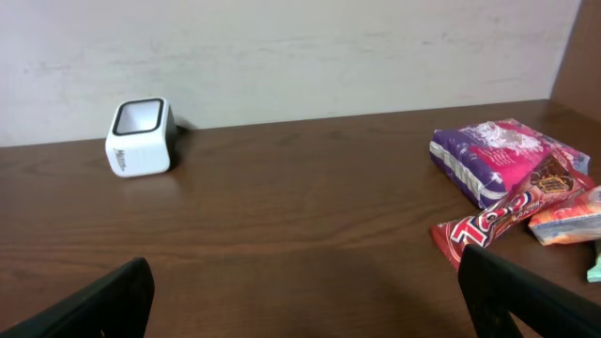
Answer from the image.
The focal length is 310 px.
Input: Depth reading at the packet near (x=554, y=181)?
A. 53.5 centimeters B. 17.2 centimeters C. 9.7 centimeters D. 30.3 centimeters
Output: D
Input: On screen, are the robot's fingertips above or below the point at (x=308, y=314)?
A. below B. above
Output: B
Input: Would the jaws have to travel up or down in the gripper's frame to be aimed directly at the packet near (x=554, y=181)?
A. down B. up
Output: A
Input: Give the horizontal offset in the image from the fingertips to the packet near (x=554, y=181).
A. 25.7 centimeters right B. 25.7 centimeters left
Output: A
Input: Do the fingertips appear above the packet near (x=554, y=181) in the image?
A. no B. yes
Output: A
